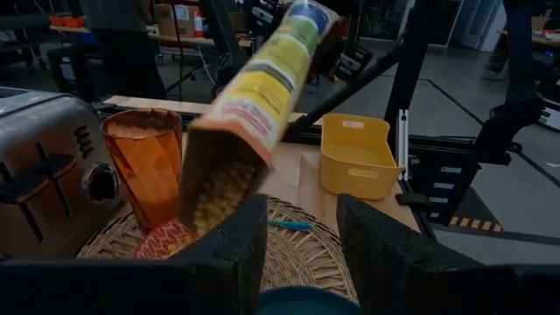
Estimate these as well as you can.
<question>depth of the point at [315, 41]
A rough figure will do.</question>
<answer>~29 cm</answer>
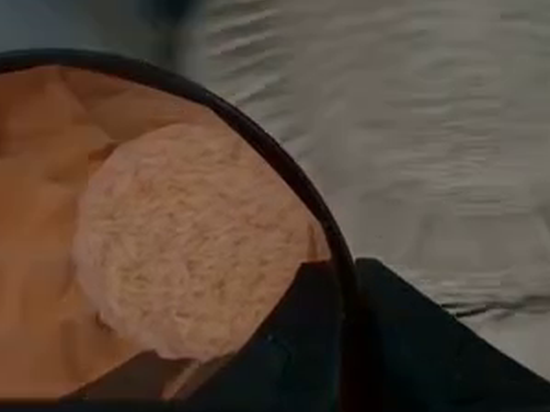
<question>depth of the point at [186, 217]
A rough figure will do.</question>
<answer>~12 cm</answer>
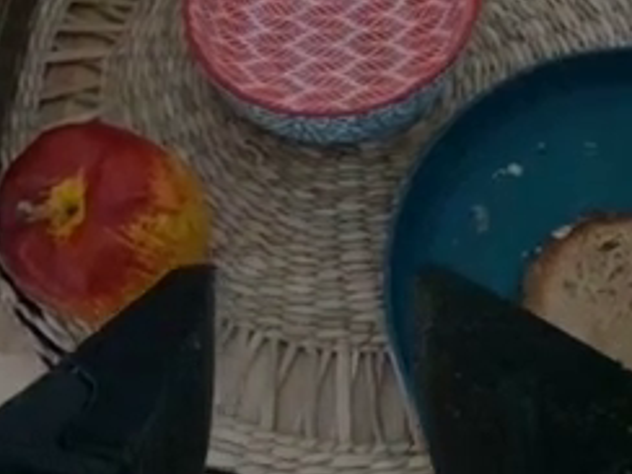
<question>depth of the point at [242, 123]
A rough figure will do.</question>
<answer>~38 cm</answer>
